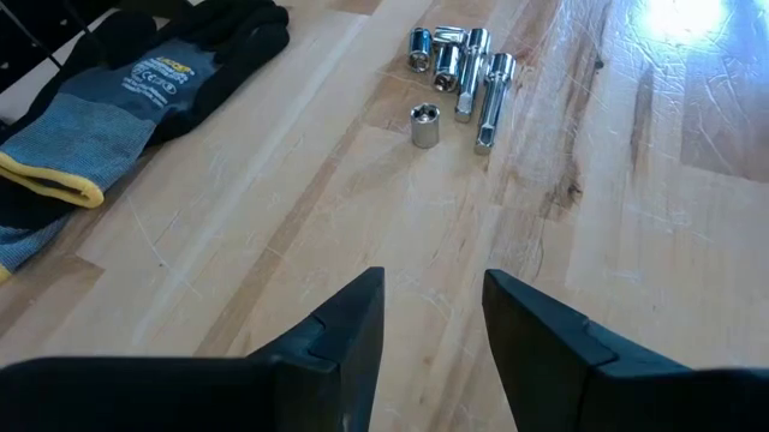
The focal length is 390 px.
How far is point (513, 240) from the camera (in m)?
0.193
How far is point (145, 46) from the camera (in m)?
0.272
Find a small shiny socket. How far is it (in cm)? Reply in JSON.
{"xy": [425, 113], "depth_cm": 22.2}
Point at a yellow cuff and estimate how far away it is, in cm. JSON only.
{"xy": [84, 196], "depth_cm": 21.3}
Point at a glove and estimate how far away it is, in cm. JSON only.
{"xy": [164, 91], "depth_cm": 24.9}
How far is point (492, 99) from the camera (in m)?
0.230
